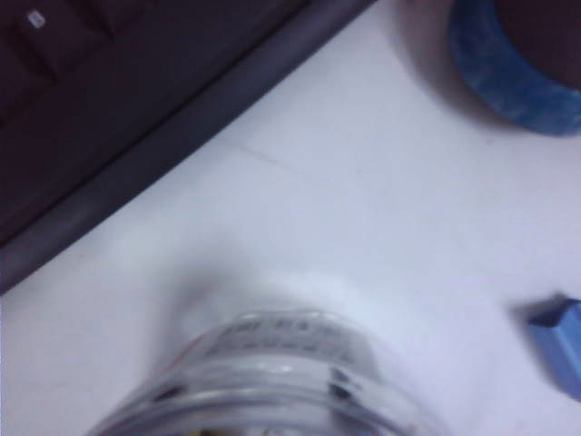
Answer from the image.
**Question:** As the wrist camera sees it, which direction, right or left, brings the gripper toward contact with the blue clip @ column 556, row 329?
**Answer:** Right

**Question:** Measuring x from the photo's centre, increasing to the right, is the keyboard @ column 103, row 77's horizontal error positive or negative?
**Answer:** Negative

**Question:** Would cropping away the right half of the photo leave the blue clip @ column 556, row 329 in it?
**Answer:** No

